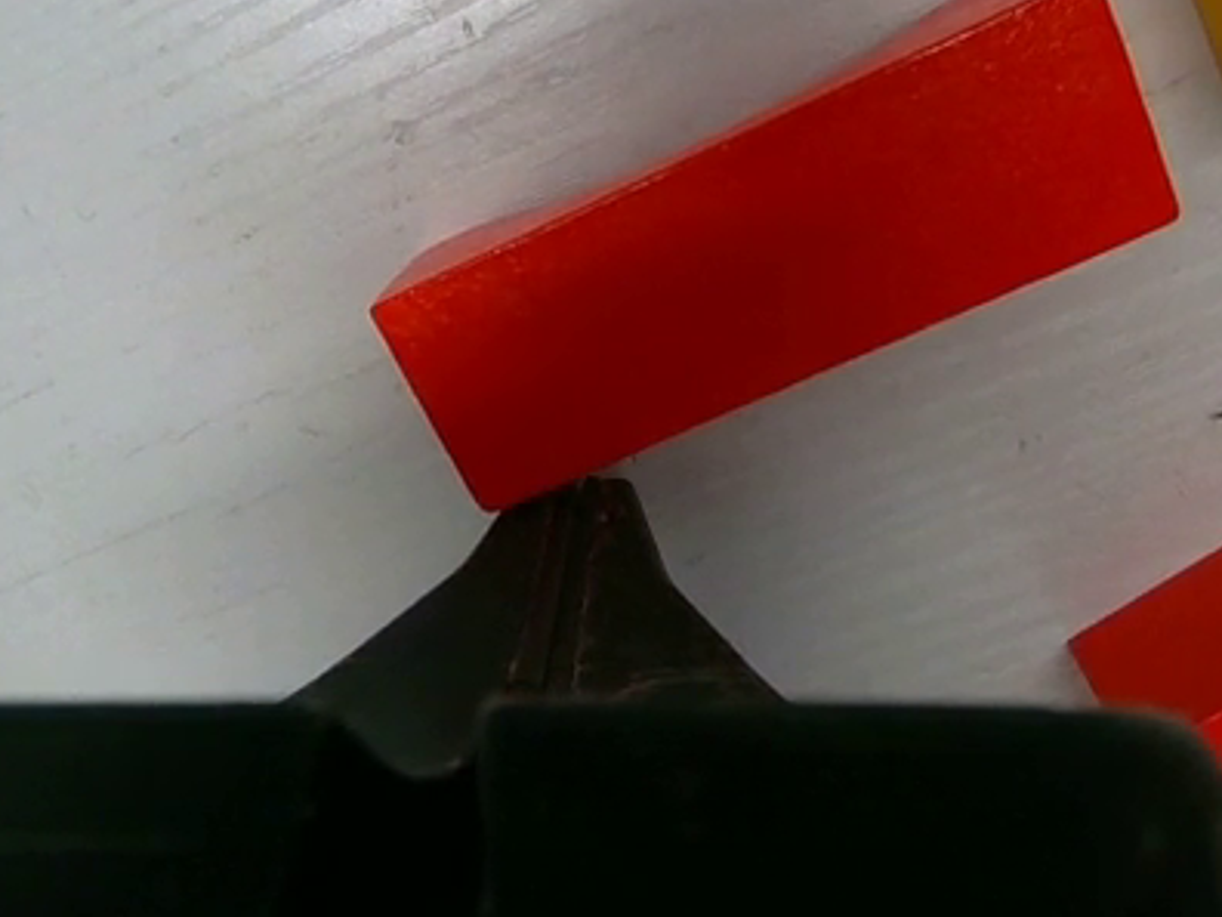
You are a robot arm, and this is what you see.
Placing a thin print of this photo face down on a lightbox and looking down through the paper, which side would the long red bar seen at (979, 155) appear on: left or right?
left

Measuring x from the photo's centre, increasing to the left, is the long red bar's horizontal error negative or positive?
negative

